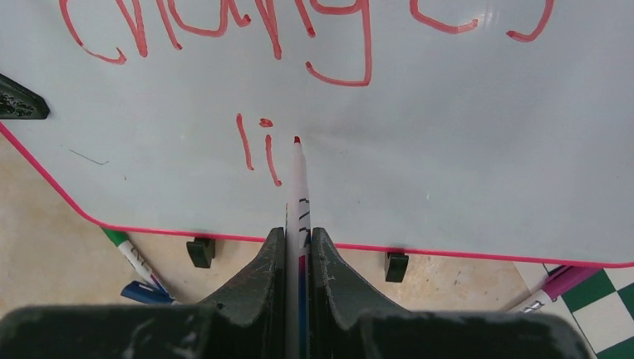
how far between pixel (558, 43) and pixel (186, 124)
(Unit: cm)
17.2 cm
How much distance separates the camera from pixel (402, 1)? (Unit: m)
0.132 m
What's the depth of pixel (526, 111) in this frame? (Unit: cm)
16.3 cm
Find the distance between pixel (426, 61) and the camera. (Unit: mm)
149 mm
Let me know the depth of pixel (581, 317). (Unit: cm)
28.0 cm
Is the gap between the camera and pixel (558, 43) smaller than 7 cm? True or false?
false
